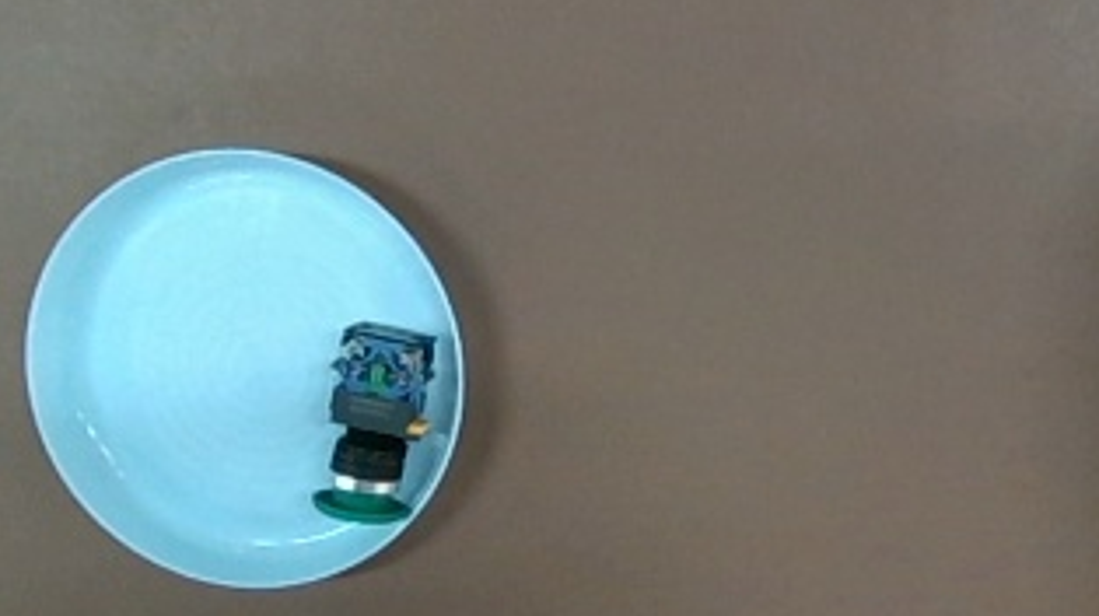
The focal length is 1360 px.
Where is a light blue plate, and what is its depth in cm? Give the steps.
Position in the image: (197, 299)
Edges: (26, 369), (463, 369)
Size in pixels = 463 - 26 = 437 px
True size ≈ 18.3 cm
Depth = focal length · true size / size in pixels = 1360 · 18.3 / 437 = 57.0 cm
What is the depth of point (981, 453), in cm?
56.8
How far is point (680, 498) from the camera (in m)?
0.58
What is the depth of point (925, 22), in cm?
54.5
